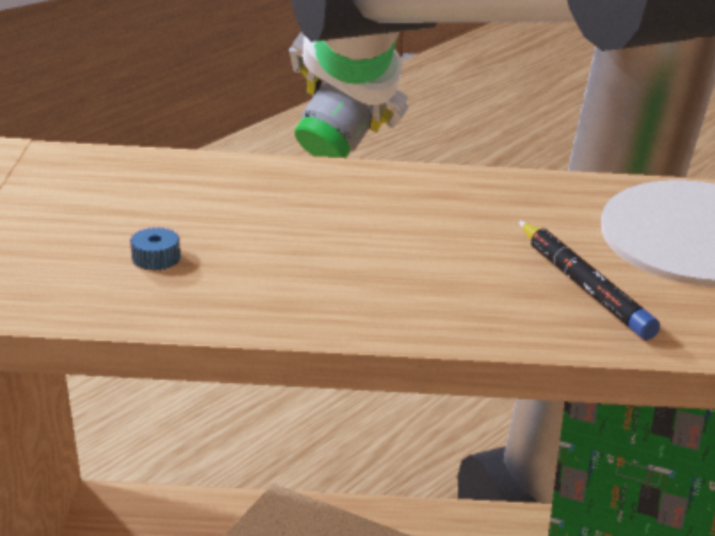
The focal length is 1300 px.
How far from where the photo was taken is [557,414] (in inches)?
34.54

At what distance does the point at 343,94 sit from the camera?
1.23 metres

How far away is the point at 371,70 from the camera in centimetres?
112.1

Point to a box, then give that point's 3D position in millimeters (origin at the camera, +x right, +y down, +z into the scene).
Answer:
(646, 512), at (148, 125, 653)

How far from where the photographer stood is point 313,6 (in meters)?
1.02

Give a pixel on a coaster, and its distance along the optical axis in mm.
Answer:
(699, 233), 599 mm

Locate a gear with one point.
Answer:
[155, 249]
